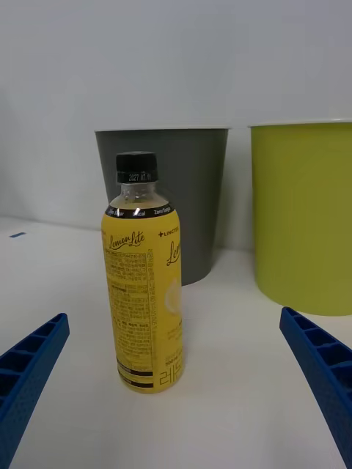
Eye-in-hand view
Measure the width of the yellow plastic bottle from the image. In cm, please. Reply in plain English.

Somewhere near 5.9 centimeters.

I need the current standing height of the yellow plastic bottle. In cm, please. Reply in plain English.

I'd say 20.3 centimeters.

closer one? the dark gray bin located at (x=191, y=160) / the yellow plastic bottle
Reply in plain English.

That's the yellow plastic bottle.

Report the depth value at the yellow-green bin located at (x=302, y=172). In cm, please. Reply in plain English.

31.0 centimeters, roughly.

